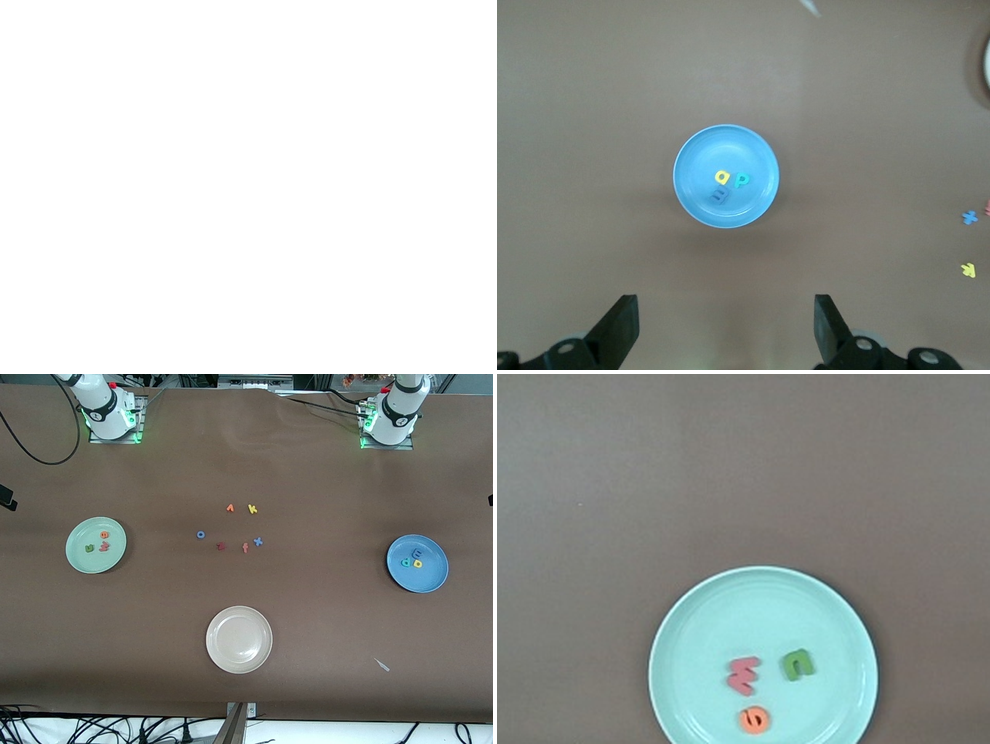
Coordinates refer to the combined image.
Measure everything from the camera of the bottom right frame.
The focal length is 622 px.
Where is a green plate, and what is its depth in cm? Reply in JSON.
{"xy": [822, 733], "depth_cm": 55.7}
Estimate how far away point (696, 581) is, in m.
0.546
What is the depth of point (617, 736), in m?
0.576
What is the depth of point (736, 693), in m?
0.556
